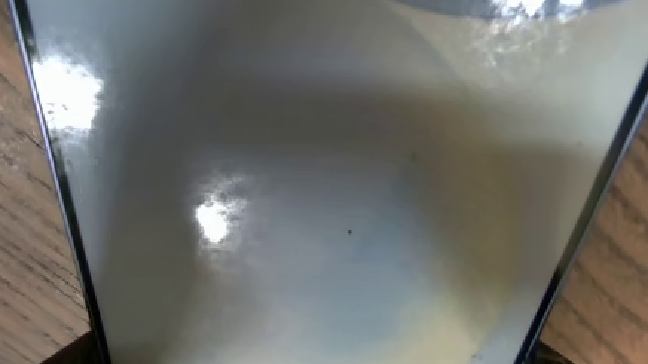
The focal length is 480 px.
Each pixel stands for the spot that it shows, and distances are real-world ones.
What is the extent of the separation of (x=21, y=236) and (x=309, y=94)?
5.7cm

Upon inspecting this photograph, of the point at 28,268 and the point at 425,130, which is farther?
the point at 28,268

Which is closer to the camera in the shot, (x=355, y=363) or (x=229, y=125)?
(x=229, y=125)

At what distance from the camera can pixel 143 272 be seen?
0.076 meters

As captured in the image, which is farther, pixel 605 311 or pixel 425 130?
pixel 605 311

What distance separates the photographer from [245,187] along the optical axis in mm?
68

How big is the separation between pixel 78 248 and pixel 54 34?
0.110 ft

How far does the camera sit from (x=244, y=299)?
7.8 centimetres

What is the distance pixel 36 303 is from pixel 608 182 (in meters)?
0.101

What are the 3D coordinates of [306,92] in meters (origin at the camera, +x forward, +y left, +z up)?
(0.062, 0.002, 0.011)

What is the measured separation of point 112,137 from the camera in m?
0.066

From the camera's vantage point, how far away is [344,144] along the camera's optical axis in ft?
0.215

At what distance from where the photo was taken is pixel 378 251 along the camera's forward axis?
73 millimetres

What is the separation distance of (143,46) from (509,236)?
0.058 metres

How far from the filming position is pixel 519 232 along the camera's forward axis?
73mm

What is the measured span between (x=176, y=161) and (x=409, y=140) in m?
0.032

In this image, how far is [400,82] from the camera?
0.201ft

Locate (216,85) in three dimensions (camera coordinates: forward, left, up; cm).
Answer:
(6.2, 1.4, 1.2)

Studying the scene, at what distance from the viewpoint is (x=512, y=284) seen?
77mm

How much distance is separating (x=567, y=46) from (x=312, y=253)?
4.4 cm

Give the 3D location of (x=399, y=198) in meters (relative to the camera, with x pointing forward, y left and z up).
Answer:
(0.069, -0.011, -0.002)
